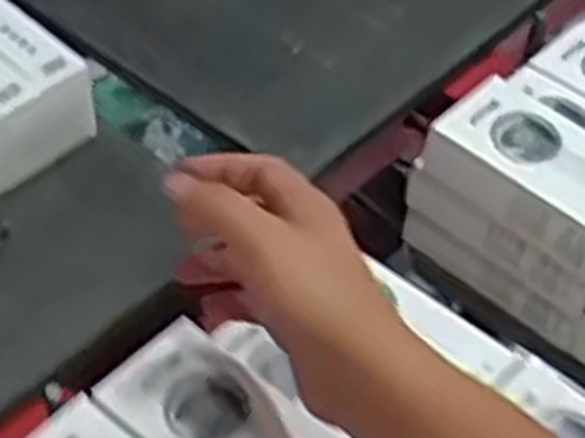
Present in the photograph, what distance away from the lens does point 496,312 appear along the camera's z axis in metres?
0.77

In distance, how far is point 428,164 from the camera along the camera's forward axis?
0.72 metres

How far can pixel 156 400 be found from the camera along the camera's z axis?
55.3 centimetres

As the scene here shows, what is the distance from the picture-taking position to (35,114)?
2.594ft

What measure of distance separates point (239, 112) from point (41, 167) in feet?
0.55

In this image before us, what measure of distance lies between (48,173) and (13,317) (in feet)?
0.48

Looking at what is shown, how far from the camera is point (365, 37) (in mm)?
959

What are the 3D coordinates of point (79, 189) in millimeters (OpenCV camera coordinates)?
(-156, -21, 802)

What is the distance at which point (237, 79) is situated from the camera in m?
0.91

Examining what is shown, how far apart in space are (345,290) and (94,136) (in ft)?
1.55

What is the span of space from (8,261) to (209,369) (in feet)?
0.85

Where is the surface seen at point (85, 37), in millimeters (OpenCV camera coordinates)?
(-175, -152, 939)

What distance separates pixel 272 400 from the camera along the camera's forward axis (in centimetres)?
56.7

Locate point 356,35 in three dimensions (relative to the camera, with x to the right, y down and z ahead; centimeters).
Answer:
(5.4, -15.5, 95.8)

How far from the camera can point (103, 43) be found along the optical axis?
3.043 feet

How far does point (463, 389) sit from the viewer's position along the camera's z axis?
16.97 inches
